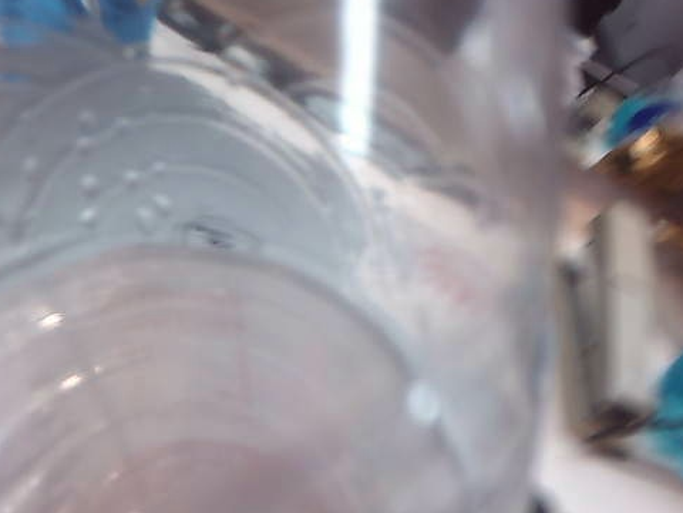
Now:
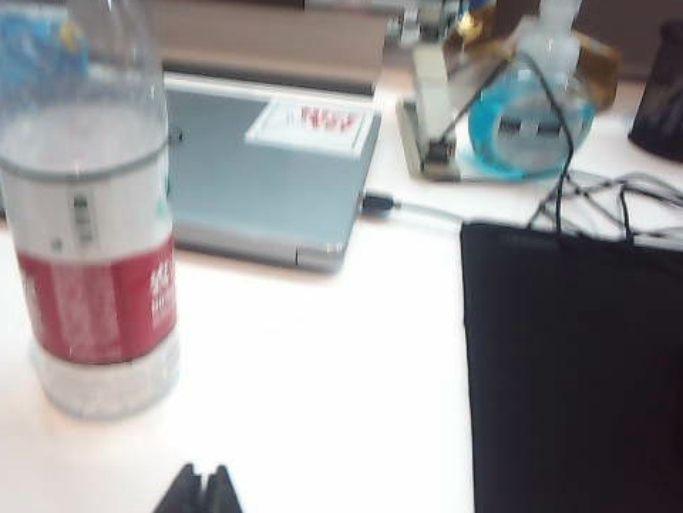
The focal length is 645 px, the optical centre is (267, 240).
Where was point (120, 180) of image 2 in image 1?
out of view
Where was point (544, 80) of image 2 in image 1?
out of view
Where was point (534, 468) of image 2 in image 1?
out of view
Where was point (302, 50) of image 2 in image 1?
[438, 109]
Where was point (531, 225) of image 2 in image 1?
out of view
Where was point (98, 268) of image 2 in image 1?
out of view
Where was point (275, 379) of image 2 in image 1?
out of view
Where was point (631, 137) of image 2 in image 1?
out of view
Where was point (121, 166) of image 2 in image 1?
out of view
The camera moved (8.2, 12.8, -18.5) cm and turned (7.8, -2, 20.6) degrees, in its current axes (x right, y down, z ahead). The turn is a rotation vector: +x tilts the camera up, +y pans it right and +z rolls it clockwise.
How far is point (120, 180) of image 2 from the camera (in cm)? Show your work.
Same point in image 1: out of view, so can't triangulate
Depth by eye ~ 22.0 cm
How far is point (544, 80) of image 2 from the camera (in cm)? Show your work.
Same point in image 1: out of view, so can't triangulate
Depth by eye ~ 46.1 cm
